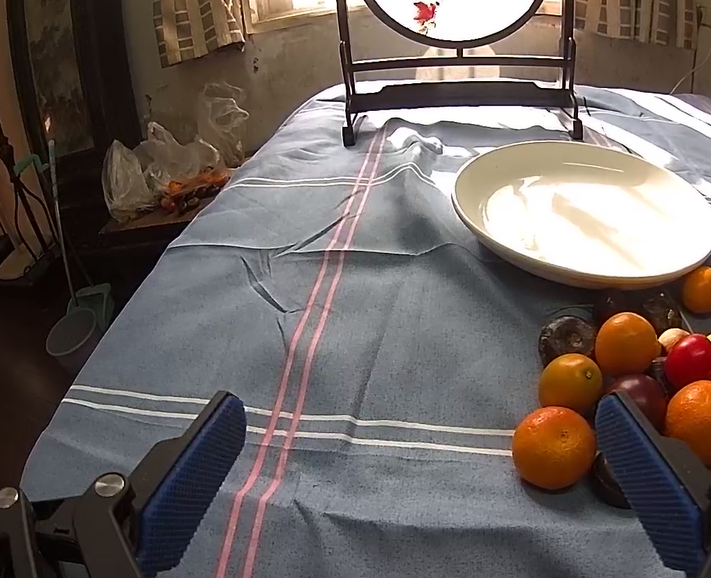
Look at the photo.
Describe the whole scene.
A table covered with a blue striped cloth holds a large pale dish, a pile of colourful fruit and a dark stand with a round panel. Two gripper fingers with blue pads reach in from the bottom of the view. Sunlight comes in from behind, and clear plastic bags sit on a surface to the left.
Range to the point at 324,274?
About 355 mm.
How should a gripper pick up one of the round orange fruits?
Gently, with a light, even squeeze
Estimate how far from the lens the empty white plate located at 584,209 is.
367 mm from the camera.
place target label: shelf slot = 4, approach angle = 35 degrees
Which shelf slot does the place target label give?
Slot 4
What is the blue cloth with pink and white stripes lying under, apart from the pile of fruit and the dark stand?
A large, pale round dish
